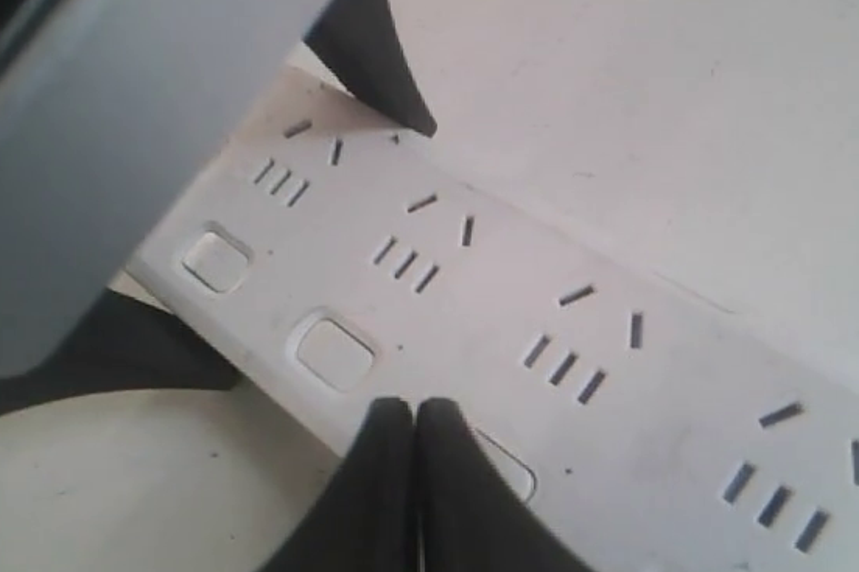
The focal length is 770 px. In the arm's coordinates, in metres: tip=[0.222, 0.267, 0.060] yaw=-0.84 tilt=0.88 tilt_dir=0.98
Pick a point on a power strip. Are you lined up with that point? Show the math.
Power strip: pixel (504, 327)
Where the gripper would land if it went straight down: (457, 537)
Error right in the image ≈ 0.016 m
Error up in the image ≈ 0.034 m
Image right, in the arm's axes = (cos(yaw), sin(yaw)) = (cos(-0.84), sin(-0.84)) = (0.667, -0.745)
Image up, in the arm's axes = (-sin(yaw), cos(yaw)) = (0.745, 0.667)
Move = error right × image right + error up × image up = 0.016 × (0.667, -0.745) + 0.034 × (0.745, 0.667) = (0.036, 0.011) m
New position = tip + move = (0.222, 0.267) + (0.036, 0.011) = (0.258, 0.278) m
Length of the move = √(0.036² + 0.011²) = 0.038 m
Lined up (within 0.02 m)? 0.038 ≥ 0.02, so no
